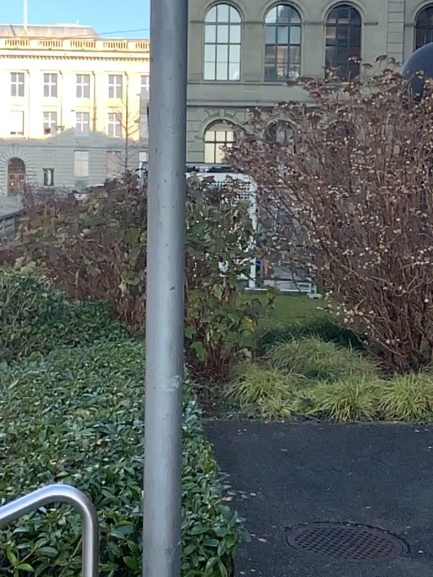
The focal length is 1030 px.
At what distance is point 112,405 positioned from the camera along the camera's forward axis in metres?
5.01

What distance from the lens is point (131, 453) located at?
4397mm

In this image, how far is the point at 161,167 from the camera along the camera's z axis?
2975 millimetres

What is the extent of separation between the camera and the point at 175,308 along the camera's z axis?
3015mm

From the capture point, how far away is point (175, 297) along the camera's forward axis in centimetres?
302

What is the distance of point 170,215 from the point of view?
2963 mm

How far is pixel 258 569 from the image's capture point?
4969 millimetres
